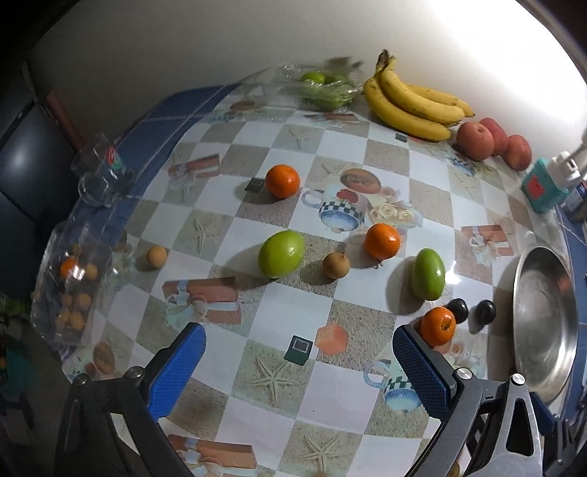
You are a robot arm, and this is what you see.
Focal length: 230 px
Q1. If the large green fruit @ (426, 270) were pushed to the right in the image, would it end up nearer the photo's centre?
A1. No.

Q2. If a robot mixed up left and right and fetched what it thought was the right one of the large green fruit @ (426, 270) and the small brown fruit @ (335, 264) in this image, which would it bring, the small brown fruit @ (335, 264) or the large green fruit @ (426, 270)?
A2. The small brown fruit.

